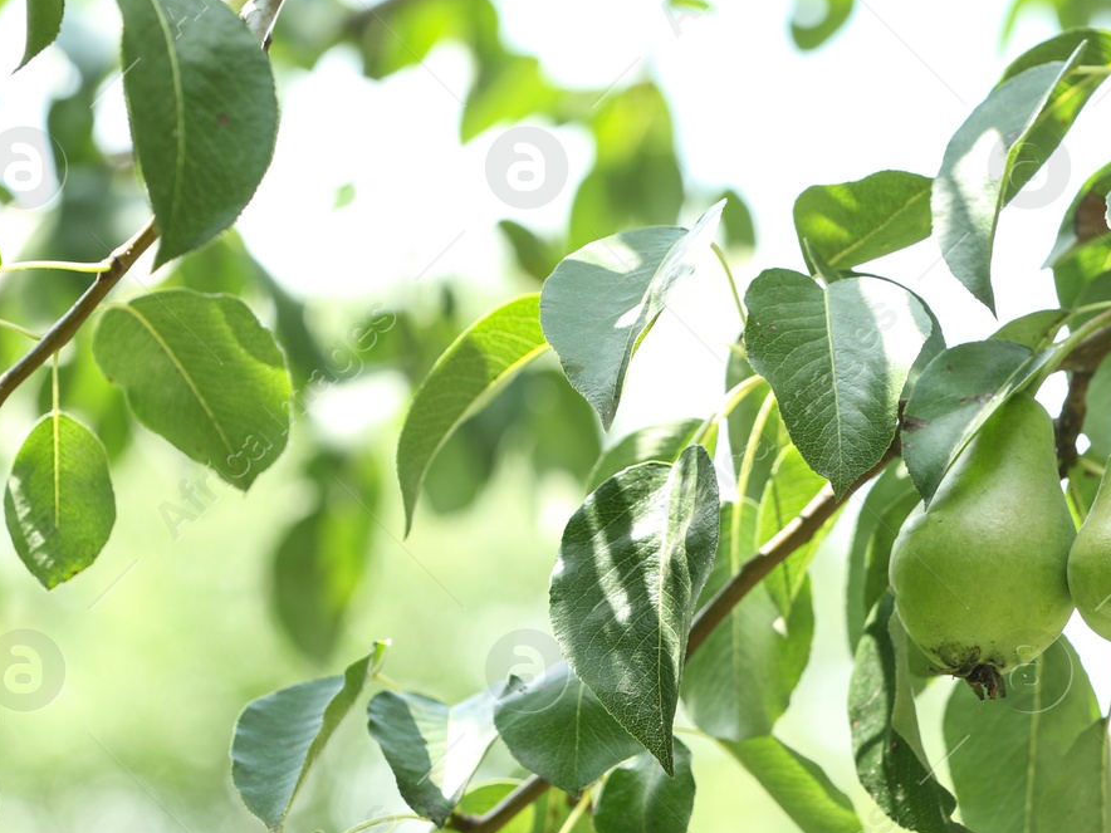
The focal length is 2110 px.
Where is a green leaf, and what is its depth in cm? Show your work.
Position in the image: (637, 588)
Edge pixels: (621, 725), (654, 464)
Size in the image = √((654 - 621)² + (725 - 464)²) = 263 px
True size ≈ 5.6 cm
Depth = focal length × true size / size in the image = 2110 × 5.6 / 263 = 44.9 cm
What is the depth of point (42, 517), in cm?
57.7
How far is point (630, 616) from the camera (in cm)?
44.1
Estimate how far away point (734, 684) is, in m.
0.578
